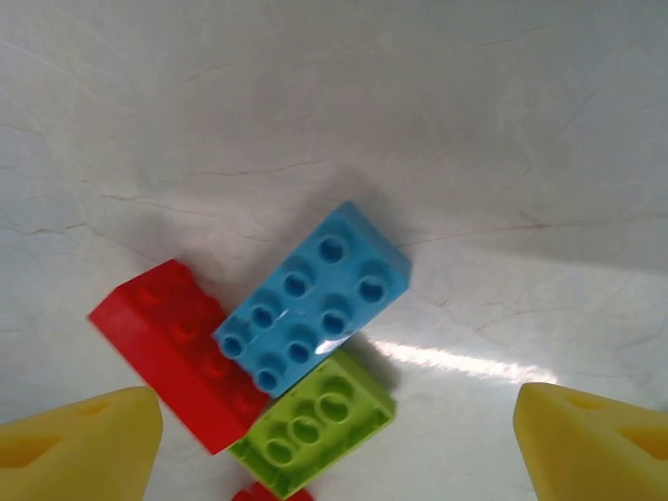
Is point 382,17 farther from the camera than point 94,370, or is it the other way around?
point 94,370
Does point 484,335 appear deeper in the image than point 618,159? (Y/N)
Y
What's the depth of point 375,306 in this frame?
~12.2 centimeters
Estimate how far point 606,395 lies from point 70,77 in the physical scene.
~21.5 centimeters
